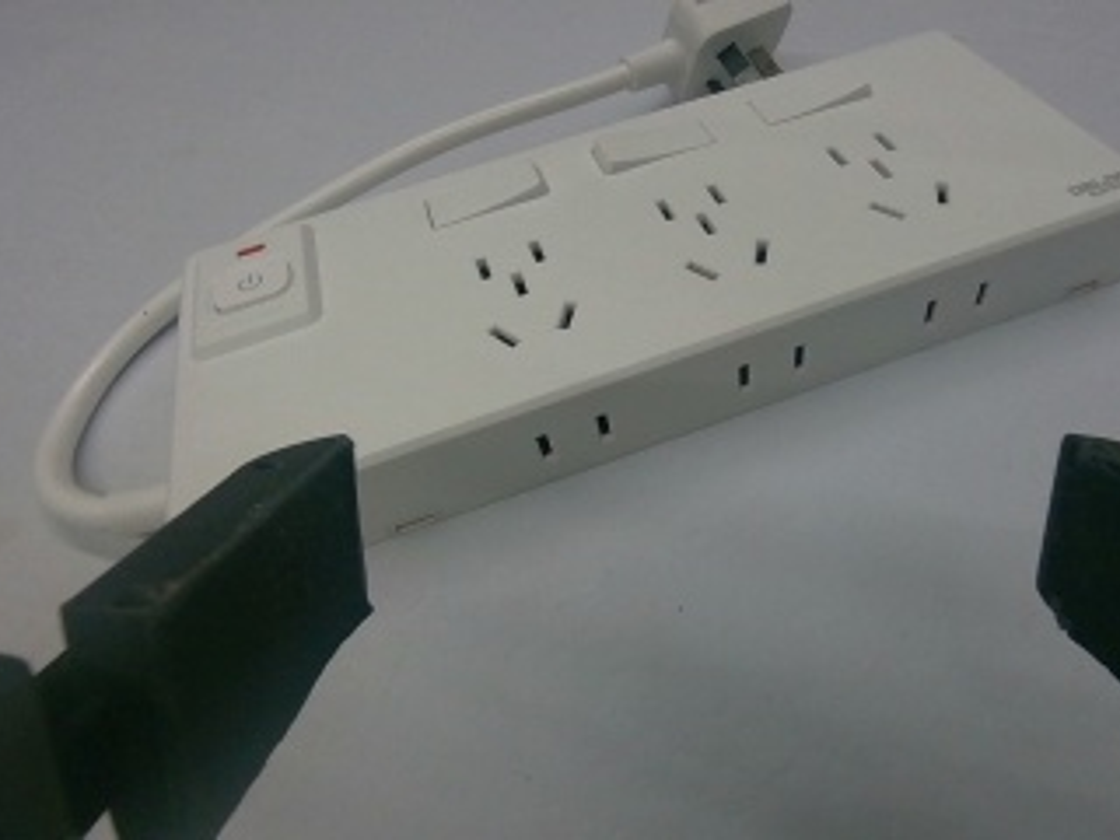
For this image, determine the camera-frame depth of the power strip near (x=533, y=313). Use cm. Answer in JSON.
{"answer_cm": 16.1}
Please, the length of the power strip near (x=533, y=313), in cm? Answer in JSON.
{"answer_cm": 20.8}
